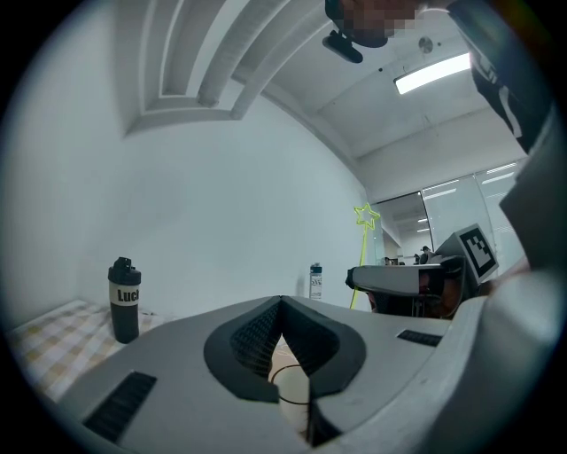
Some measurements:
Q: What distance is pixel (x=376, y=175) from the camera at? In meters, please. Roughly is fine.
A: Estimated at 2.41 m.
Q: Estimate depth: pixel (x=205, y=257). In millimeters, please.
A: Around 497 mm.
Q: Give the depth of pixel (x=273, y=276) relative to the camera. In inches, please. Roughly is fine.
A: That's 27 in.
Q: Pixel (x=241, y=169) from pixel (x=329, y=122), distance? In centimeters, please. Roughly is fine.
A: They're about 230 cm apart.
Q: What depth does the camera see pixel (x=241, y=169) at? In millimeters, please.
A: The camera is 681 mm from pixel (x=241, y=169).
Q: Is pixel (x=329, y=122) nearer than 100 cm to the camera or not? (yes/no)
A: no
